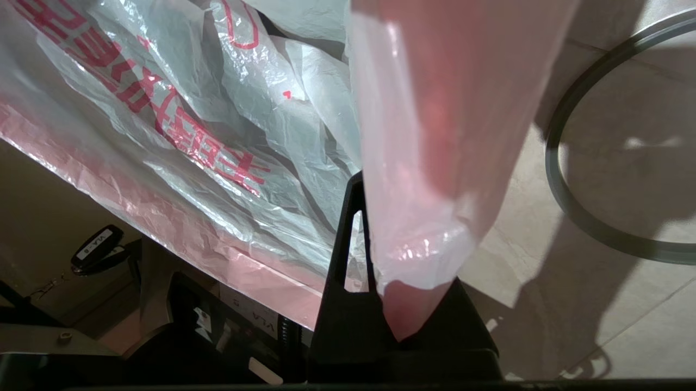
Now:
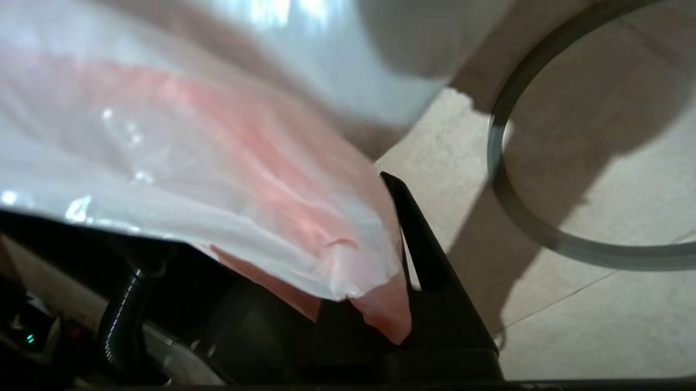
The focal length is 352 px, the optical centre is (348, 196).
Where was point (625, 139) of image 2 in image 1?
[668, 146]
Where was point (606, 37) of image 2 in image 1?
[624, 73]
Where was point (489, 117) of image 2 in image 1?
[544, 143]
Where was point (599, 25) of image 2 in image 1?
[615, 66]
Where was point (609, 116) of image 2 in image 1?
[646, 130]
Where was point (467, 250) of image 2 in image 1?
[549, 264]
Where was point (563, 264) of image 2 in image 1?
[646, 269]
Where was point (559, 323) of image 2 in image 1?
[663, 333]
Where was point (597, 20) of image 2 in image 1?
[612, 63]
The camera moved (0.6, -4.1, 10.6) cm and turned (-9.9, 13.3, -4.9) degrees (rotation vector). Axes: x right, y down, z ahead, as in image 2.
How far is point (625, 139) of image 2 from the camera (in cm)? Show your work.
In image 1: (668, 146)
Lens distortion: small
Without the rotation = (668, 146) rotated by (9.9, -13.3, 4.9) degrees = (555, 116)
Shift in x = 555 - 625 = -70 px
Pixels from centre = 555 - 348 = 207 px
Depth = (focal length × move right - pixels from centre × move ahead) / shift = (352 × 0.6 - 207 × 10.6) / (-70) = (211.2 - 2194.2) / (-70) = -1983 / (-70) = 28.3 cm
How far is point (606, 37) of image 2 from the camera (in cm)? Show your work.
In image 1: (624, 73)
Lens distortion: small
Without the rotation = (624, 73) rotated by (9.9, -13.3, 4.9) degrees = (534, 43)
Shift in x = 534 - 606 = -72 px
Pixels from centre = 534 - 348 = 186 px
Depth = (focal length × move right - pixels from centre × move ahead) / shift = (352 × 0.6 - 186 × 10.6) / (-72) = (211.2 - 1971.6) / (-72) = -1760.4 / (-72) = 24.5 cm
